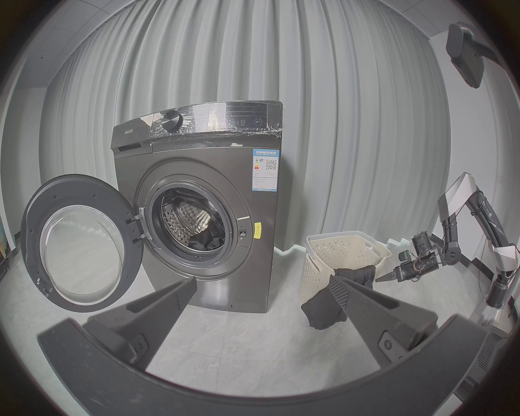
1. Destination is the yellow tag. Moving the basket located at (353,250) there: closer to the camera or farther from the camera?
closer
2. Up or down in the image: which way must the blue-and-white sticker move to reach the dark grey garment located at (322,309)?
down
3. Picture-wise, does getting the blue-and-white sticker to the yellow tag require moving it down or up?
down
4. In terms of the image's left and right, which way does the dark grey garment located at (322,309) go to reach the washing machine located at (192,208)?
left
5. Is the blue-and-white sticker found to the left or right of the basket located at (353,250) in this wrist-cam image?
left
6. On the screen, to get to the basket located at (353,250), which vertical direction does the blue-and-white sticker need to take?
down
